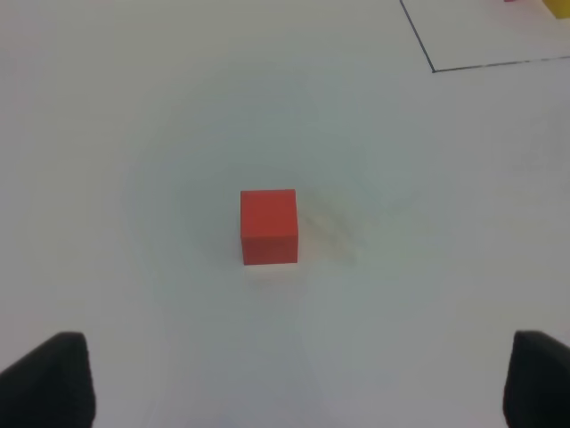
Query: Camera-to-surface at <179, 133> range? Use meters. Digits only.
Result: 0.464
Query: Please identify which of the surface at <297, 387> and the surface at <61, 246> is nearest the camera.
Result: surface at <297, 387>
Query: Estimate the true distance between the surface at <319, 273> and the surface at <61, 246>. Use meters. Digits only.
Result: 0.186
